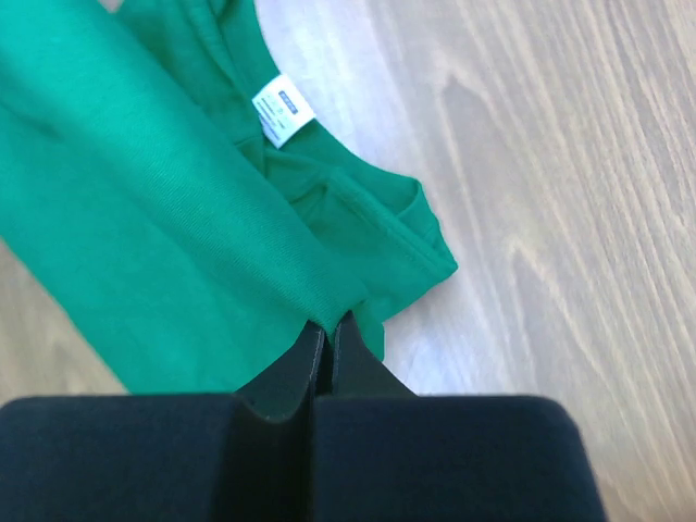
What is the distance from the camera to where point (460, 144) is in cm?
24.7

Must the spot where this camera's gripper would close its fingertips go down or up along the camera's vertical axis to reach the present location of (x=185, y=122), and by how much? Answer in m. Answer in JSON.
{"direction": "up", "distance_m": 0.070}

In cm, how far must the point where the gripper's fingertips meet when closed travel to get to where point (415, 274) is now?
9.7

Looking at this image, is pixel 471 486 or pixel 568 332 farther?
pixel 568 332

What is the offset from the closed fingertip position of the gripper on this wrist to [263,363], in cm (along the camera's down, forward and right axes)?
(3.4, 7.9, -4.1)

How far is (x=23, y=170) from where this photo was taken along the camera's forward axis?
0.225 meters

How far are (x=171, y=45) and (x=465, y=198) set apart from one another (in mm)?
186

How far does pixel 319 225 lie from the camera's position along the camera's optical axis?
23.9 cm

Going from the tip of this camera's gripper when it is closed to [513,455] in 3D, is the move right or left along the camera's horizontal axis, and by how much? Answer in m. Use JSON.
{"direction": "right", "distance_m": 0.018}

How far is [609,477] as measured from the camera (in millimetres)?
256

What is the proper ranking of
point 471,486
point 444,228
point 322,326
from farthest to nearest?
point 444,228 > point 322,326 > point 471,486

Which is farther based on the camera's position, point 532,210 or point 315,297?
point 532,210

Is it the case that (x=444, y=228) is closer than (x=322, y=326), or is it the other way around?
(x=322, y=326)

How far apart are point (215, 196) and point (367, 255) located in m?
0.108

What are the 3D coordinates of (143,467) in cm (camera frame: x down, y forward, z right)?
(1.5, 3.1, -1.5)

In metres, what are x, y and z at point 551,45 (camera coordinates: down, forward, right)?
(-0.125, 0.243, 0.115)

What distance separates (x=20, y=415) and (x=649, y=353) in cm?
30.1

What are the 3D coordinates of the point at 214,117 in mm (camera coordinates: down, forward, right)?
(-81, 238, -76)

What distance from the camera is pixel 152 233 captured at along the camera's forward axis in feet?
0.752

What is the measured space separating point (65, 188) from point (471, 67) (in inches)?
9.25

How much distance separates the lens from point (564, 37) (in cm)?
24.2

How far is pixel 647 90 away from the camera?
242 millimetres

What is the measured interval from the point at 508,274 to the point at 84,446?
246 millimetres

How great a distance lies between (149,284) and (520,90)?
0.237m

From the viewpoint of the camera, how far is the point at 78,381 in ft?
0.861

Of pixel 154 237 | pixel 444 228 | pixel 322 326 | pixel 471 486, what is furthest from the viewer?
pixel 444 228

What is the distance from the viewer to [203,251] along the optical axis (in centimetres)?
15.7
